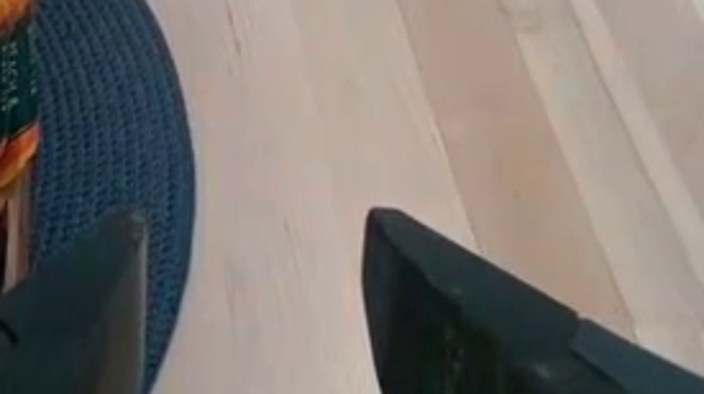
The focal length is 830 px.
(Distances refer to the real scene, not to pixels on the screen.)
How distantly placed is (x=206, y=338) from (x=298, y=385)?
33 mm

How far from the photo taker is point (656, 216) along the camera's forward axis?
349 millimetres

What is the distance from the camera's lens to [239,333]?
28.0 cm

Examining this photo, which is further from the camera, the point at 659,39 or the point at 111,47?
the point at 659,39

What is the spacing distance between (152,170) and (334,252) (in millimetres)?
72

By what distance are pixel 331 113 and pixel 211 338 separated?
0.104m

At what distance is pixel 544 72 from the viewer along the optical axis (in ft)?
1.215

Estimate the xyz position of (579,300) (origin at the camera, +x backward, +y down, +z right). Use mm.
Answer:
(-322, 36, 78)

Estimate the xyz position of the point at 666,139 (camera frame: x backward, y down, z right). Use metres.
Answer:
(-0.370, -0.025, 0.125)

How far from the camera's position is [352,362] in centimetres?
28.6

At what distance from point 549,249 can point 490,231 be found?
2.2cm

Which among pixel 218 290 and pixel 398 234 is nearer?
pixel 398 234

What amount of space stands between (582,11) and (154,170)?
0.212m

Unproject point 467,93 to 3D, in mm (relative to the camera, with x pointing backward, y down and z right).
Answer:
(-354, -43, 45)

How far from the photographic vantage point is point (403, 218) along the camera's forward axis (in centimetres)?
10.6

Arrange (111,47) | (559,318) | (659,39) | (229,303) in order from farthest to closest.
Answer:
1. (659,39)
2. (111,47)
3. (229,303)
4. (559,318)

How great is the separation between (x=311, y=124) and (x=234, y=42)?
48mm

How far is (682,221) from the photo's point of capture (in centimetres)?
35.1

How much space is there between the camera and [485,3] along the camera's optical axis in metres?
0.382

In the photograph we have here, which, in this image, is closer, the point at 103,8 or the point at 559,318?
the point at 559,318

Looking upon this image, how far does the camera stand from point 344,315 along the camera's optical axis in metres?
0.293

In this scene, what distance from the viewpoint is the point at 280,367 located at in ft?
0.913

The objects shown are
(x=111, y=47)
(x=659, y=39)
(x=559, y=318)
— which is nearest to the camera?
(x=559, y=318)
